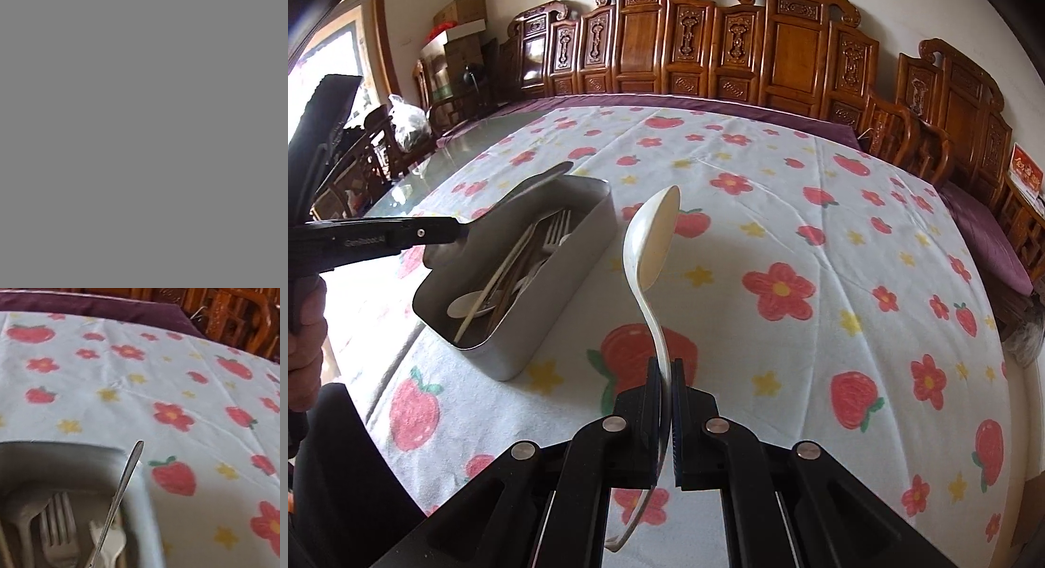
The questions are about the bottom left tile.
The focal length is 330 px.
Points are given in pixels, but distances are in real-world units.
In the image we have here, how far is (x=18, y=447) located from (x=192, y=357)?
43.8 cm

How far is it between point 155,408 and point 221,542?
19.5 centimetres

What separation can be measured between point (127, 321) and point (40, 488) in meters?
0.824

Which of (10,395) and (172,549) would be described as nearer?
(172,549)

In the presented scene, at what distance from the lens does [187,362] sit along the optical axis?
0.569m

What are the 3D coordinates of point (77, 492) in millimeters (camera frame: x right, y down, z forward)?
(-53, 54, 267)

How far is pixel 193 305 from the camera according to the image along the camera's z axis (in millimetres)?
1235

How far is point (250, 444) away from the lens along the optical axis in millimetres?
424

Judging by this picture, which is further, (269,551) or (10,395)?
(10,395)

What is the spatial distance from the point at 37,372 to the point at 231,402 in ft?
0.949

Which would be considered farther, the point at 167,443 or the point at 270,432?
the point at 270,432

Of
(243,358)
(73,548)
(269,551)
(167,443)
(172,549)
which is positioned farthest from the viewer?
(243,358)

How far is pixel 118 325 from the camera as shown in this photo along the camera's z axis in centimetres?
62.8

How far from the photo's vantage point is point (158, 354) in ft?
1.826

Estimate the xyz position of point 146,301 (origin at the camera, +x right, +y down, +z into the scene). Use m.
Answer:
(0.048, -0.514, 1.245)

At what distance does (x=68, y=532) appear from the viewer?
231mm

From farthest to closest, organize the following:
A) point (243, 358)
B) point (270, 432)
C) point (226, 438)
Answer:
point (243, 358) → point (270, 432) → point (226, 438)

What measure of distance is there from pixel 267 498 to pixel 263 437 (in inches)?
4.99

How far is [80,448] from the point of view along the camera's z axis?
0.805ft

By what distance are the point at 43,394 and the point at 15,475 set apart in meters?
0.161

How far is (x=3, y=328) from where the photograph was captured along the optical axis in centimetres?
51.1

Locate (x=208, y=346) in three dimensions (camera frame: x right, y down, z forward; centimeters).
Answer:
(15.2, -18.2, 68.3)

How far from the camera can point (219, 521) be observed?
0.301m
